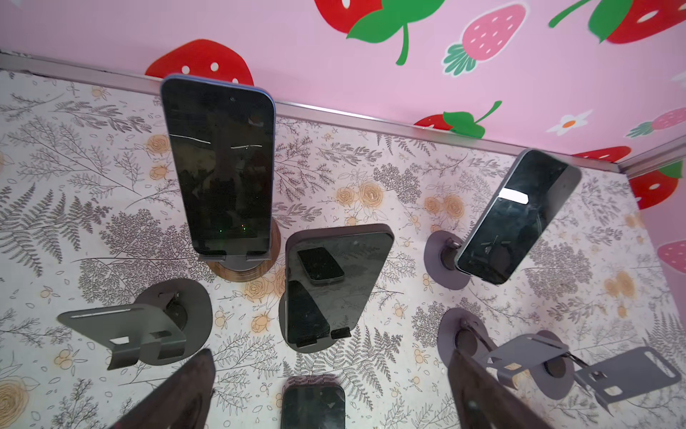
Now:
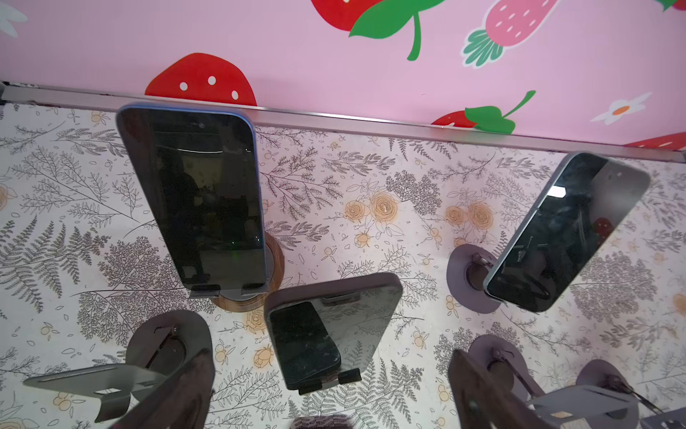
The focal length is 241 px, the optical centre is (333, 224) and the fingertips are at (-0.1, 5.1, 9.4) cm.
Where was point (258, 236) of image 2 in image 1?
[268, 207]
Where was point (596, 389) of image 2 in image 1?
[536, 337]
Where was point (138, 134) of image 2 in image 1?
[173, 104]
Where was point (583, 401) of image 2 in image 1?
[527, 350]
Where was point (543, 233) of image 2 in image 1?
[502, 216]
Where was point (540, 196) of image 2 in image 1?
[500, 185]
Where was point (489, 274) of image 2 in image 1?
[459, 251]
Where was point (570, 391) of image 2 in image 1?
[517, 340]
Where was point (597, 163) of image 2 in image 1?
[543, 158]
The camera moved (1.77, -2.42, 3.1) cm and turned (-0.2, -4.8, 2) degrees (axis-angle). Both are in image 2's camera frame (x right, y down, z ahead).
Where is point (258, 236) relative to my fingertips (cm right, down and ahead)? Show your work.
Same point in image 1: (268, 207)
Lens distortion: small
With the camera's turn undone = (268, 207) rotated by (0.2, 4.8, -2) degrees = (289, 208)
Shift in x = 289 - 258 = 31 px
Pixels from centre = 289 - 333 = -44 px
Depth = (focal length · move right - pixels from centre · move ahead) / shift = (241 · 1.77 - (-44) · 3.1) / 31 = (426.57 - (-136.4)) / 31 = 562.97 / 31 = 18.2 cm
Right of the camera = (x - centre x) · depth / focal length = (258 - 333) · 18.2 / 241 = -5.7 cm
Down from the camera = (y - centre y) · depth / focal length = (236 - 224) · 18.2 / 241 = 0.9 cm
Offset = (right, down, depth) - fingertips = (-5.7, 0.9, 18.2) - (-0.1, 5.1, 9.4) = (-5.6, -4.2, 8.8) cm
Between the fingers? no
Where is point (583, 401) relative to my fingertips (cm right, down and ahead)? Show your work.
Same point in image 1: (527, 350)
Lens distortion: small
With the camera's turn undone = (527, 350) rotated by (0.2, 4.8, -2) degrees = (567, 351)
Shift in y = 351 - 401 = -50 px
Pixels from centre = 351 - 224 = 127 px
Depth = (focal length · move down - pixels from centre · move ahead) / shift = (241 · (-2.42) - 127 · 3.1) / (-50) = (-583.22 - 393.7) / (-50) = -976.92 / (-50) = 19.5 cm
Right of the camera ≈ 20.4 cm
Down from the camera ≈ 13.4 cm
Offset = (right, down, depth) - fingertips = (20.4, 13.4, 19.5) - (-0.1, 5.1, 9.4) = (20.5, 8.3, 10.1) cm
Between the fingers? no
